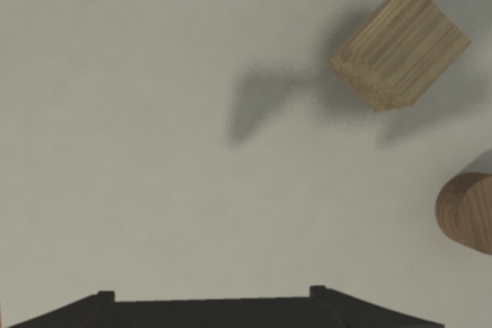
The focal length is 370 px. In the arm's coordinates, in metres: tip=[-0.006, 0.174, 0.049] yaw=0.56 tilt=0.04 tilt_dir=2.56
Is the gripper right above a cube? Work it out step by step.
Cube: at (398, 53)
Spot straight below the gripper: (214, 238)
Offset right in the image ≈ 0.112 m
Offset up in the image ≈ 0.124 m
Image right, in the arm's axes = (cos(yaw), sin(yaw)) = (cos(0.56), sin(0.56)) = (0.847, 0.531)
Image up, in the arm's axes = (-sin(yaw), cos(yaw)) = (-0.531, 0.847)
Move = offset right · image right + offset up · image up = 0.112 · (0.847, 0.531) + 0.124 · (-0.531, 0.847) = (0.029, 0.165) m
Target = tip + move = (-0.006, 0.174) + (0.029, 0.165) = (0.023, 0.339) m
Distance to move = √(0.029² + 0.165²) = 0.168 m
Lined up (within 0.02 m)? 0.168 ≥ 0.02, so no
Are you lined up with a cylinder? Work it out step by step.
Cylinder: at (480, 212)
Spot straight below the gripper: (214, 238)
Offset right in the image ≈ 0.183 m
Offset up in the image ≈ 0.022 m
Image right, in the arm's axes = (cos(yaw), sin(yaw)) = (cos(0.56), sin(0.56)) = (0.847, 0.531)
Image up, in the arm's axes = (-sin(yaw), cos(yaw)) = (-0.531, 0.847)
Move = offset right · image right + offset up · image up = 0.183 · (0.847, 0.531) + 0.022 · (-0.531, 0.847) = (0.143, 0.116) m
Target = tip + move = (-0.006, 0.174) + (0.143, 0.116) = (0.137, 0.290) m
Distance to move = √(0.143² + 0.116²) = 0.184 m
Lined up (within 0.02 m)? 0.184 ≥ 0.02, so no
